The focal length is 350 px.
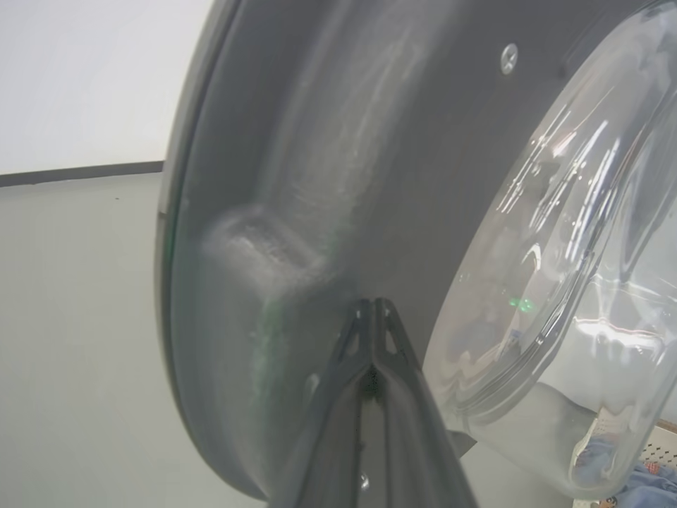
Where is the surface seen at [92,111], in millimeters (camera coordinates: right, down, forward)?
(-789, -461, 1224)

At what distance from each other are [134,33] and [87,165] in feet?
1.600

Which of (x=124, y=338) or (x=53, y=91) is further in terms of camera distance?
(x=53, y=91)

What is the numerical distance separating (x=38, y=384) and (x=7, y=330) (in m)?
0.137

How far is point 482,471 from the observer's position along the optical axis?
51.0 cm

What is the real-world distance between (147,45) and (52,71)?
303mm

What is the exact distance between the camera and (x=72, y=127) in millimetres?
1244

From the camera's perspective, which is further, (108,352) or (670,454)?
(108,352)

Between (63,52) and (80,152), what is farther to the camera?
(80,152)

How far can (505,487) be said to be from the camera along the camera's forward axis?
500mm

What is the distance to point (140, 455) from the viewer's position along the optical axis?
59.0cm

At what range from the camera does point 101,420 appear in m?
0.646

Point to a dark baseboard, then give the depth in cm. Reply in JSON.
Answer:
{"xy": [44, 177], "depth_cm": 132.5}

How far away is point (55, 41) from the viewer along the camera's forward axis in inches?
43.23

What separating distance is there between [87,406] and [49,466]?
0.108 meters

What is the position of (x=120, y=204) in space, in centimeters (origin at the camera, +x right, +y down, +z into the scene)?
(-70.0, -15.6, 121.9)

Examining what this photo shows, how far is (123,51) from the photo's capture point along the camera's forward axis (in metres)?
1.135

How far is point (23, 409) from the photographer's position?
26.27 inches
